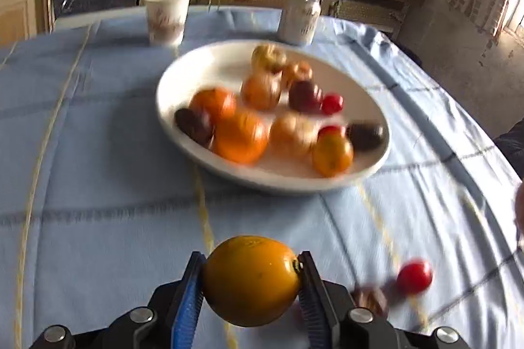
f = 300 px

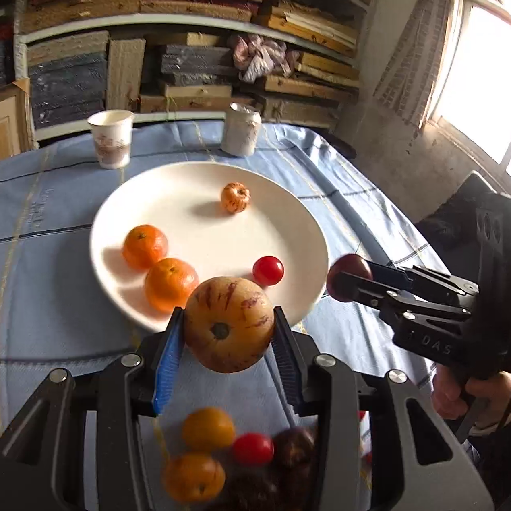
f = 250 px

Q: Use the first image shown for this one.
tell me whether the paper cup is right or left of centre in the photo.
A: left
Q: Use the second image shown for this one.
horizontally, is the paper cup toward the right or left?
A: left
